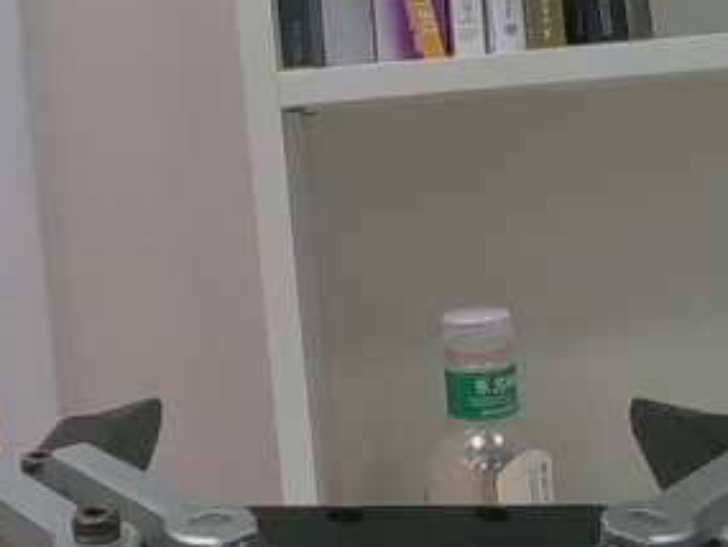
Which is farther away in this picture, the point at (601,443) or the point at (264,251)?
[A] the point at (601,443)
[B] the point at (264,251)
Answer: A
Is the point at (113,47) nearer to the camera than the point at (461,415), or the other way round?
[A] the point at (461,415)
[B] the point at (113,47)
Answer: A
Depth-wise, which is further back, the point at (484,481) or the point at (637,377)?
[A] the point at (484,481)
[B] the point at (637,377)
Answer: B
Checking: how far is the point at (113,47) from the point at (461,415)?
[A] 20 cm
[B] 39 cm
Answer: B
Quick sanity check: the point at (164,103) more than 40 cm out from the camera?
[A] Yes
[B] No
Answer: A
